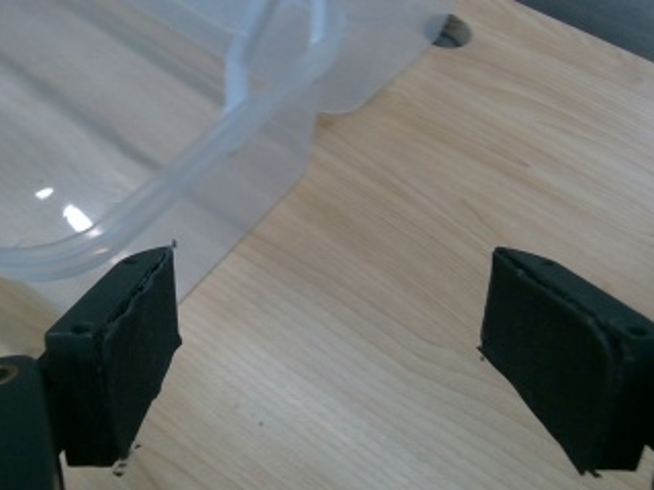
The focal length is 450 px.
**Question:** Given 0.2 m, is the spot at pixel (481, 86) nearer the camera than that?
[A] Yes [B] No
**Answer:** B

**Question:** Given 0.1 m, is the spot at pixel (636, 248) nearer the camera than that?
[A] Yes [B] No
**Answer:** B

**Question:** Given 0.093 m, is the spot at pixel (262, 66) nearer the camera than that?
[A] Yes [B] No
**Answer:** B

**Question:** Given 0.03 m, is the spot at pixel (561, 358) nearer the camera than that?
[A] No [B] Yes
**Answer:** A

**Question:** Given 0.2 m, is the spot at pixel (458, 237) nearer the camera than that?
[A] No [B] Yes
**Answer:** A

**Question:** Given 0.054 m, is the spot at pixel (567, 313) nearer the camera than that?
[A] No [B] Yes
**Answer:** A

